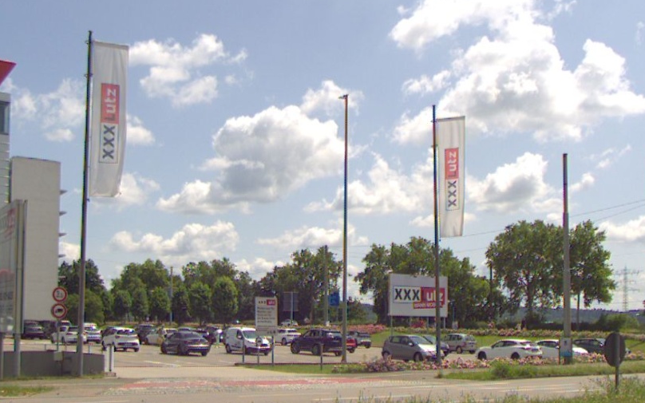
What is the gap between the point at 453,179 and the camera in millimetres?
35588

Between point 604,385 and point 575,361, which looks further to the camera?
point 575,361

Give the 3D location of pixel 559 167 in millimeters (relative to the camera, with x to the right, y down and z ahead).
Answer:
(11512, -1446, 39621)

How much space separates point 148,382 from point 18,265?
6233mm

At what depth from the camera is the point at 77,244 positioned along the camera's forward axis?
2598 cm

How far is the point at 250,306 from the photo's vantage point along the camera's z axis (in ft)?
116

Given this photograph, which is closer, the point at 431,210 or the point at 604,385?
the point at 604,385

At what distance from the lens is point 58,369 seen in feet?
84.7

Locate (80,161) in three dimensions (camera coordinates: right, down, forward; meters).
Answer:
(-8.17, -1.29, 26.38)

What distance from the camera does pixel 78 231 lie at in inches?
1024

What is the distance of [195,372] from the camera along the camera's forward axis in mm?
26625

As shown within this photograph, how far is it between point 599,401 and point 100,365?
62.9 feet

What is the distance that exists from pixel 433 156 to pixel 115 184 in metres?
15.2

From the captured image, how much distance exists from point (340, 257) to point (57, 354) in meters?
15.4

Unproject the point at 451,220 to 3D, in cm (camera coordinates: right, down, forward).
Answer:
(569, 88, 3547)

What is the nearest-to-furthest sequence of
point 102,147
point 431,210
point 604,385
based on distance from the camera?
point 604,385 → point 102,147 → point 431,210

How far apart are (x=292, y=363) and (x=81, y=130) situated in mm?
12581

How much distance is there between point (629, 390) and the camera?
1334 centimetres

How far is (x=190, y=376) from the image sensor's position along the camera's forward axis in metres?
24.7

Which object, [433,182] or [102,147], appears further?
[433,182]

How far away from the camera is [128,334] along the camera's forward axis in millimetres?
49526

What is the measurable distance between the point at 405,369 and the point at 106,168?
42.6 ft

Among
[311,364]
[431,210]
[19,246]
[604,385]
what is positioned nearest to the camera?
[604,385]
